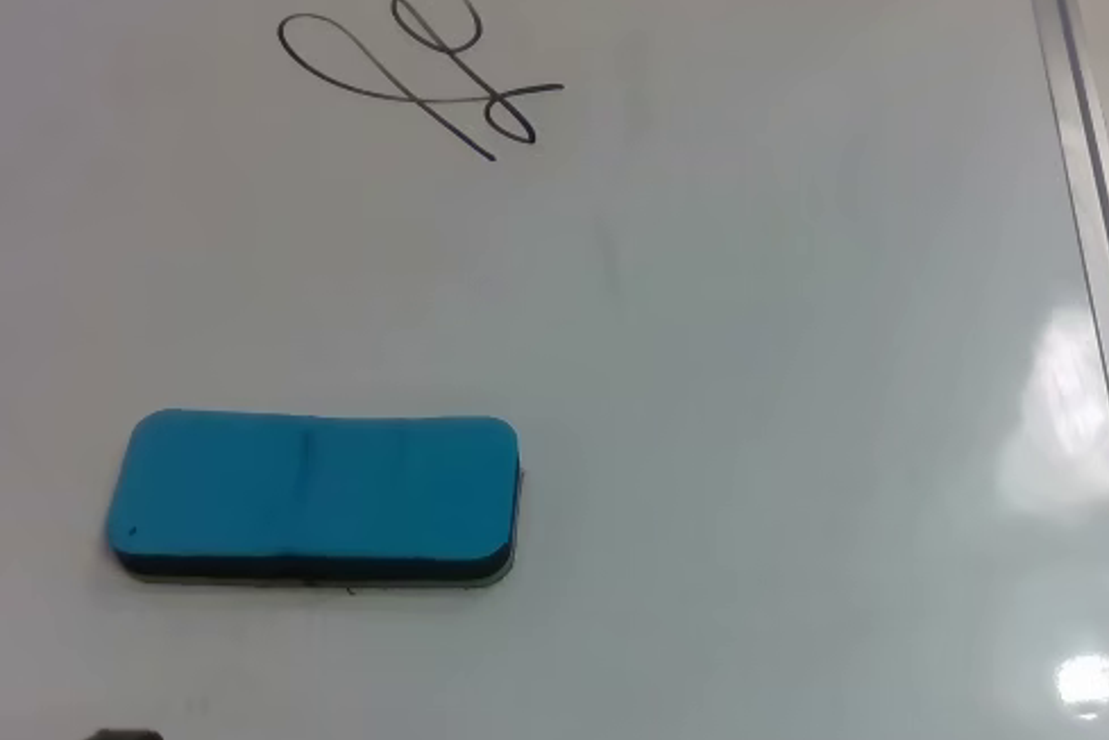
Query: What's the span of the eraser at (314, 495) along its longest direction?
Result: 4.3 inches
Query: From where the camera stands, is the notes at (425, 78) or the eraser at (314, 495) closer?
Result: the eraser
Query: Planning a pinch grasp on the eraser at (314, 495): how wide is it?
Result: 1.9 inches
